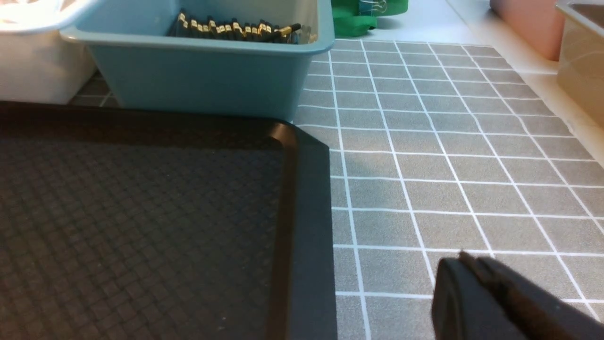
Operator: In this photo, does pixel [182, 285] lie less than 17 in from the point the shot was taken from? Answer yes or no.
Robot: Yes
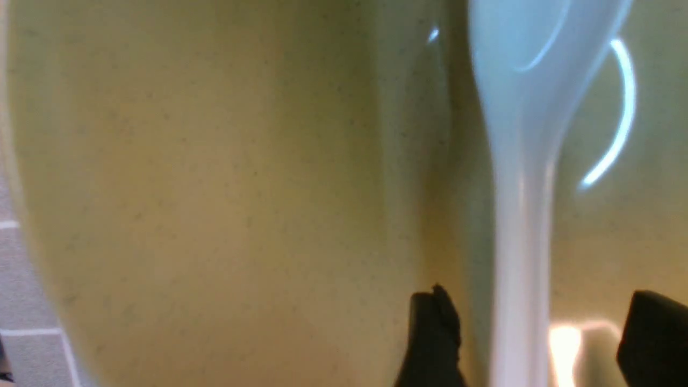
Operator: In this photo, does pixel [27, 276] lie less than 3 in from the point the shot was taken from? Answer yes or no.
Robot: No
